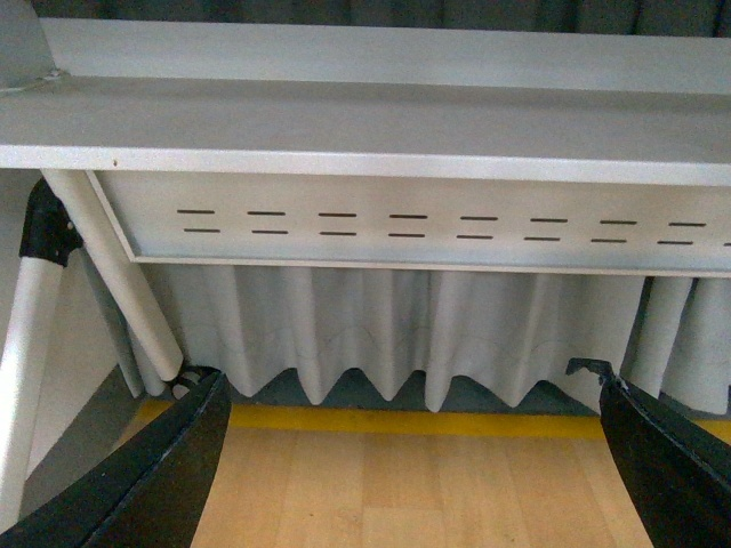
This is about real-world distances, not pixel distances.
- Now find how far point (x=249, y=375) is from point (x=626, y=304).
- 62.3 centimetres
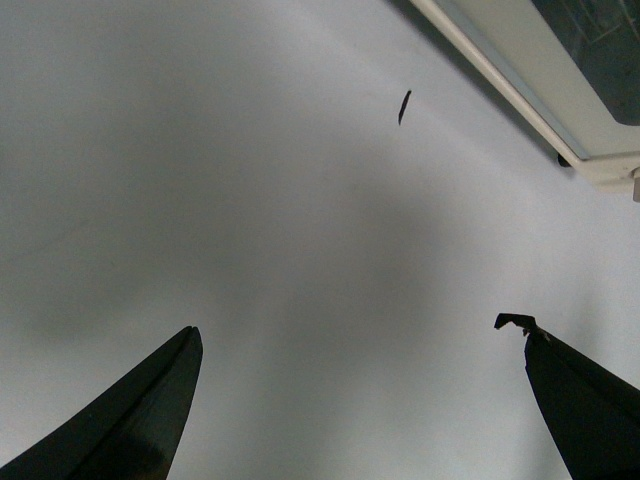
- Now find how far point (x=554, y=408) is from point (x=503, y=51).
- 18.5 centimetres
